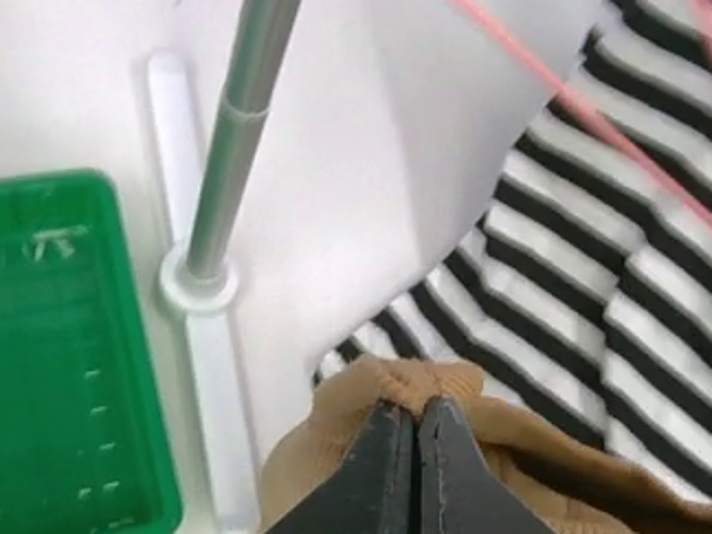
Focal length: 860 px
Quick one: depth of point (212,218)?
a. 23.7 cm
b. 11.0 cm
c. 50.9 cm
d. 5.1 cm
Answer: c
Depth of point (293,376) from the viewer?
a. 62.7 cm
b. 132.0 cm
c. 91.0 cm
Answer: a
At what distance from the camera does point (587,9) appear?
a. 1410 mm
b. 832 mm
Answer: b
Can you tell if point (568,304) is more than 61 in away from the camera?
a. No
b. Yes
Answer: a
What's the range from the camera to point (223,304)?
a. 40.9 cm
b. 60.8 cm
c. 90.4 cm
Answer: b
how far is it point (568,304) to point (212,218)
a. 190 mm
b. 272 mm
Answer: b
